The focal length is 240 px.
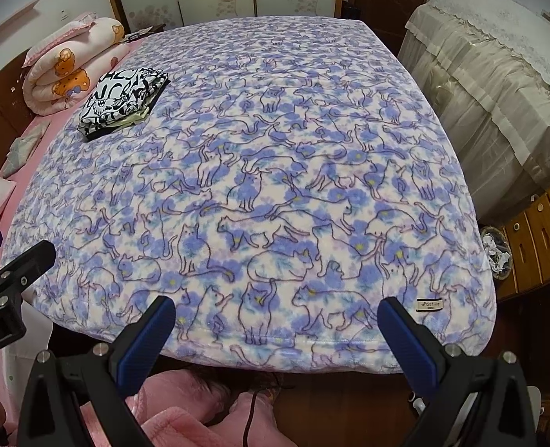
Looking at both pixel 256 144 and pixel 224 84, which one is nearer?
pixel 256 144

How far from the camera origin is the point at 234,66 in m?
0.751

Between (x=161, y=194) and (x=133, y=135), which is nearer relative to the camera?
(x=161, y=194)

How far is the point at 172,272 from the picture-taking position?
41.8 centimetres

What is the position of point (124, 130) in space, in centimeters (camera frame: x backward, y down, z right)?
(-62.8, -30.5, -49.4)

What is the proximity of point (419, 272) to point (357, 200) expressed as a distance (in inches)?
7.62

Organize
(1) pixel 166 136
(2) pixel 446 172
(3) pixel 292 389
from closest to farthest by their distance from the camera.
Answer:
(2) pixel 446 172
(1) pixel 166 136
(3) pixel 292 389

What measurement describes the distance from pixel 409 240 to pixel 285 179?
0.287 meters

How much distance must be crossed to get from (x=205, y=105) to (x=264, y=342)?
0.642 metres

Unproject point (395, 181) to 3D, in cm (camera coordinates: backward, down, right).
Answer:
(-48.8, -9.6, 27.3)

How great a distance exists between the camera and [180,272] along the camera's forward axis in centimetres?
41.8

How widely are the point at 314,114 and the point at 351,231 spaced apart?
1.154 feet

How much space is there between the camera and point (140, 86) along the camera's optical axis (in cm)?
62.8

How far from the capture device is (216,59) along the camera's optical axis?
79.9 centimetres

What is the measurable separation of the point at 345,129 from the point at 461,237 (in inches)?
15.33

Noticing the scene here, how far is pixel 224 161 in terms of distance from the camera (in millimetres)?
534

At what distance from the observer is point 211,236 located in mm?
448

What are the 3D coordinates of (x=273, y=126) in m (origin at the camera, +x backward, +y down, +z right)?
(-0.582, -0.251, -0.003)

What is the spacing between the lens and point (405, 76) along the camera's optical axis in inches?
26.91

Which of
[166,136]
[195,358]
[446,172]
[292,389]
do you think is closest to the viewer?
[195,358]

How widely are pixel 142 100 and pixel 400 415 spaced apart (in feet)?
5.300

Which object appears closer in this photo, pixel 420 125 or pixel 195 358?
pixel 195 358

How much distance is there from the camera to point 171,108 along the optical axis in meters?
0.648
